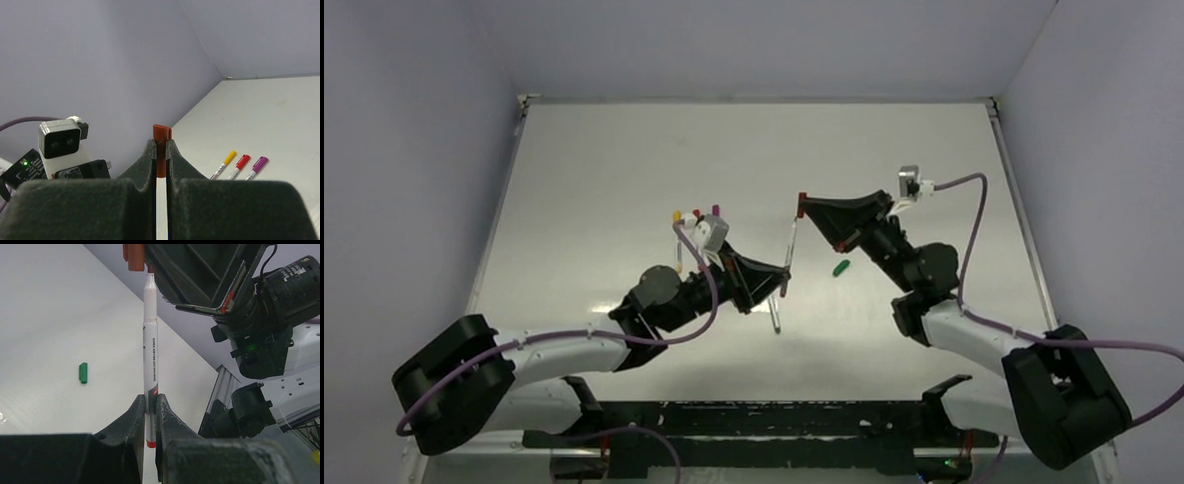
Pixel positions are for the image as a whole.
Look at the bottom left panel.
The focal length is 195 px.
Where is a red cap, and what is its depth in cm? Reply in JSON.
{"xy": [134, 256], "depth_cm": 12.5}
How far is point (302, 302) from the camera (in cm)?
21.6
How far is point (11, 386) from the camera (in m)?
0.274
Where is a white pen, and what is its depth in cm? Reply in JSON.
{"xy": [150, 343], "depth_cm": 13.0}
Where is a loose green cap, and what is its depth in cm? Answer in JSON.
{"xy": [83, 372], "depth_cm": 34.9}
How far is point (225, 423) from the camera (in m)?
0.433
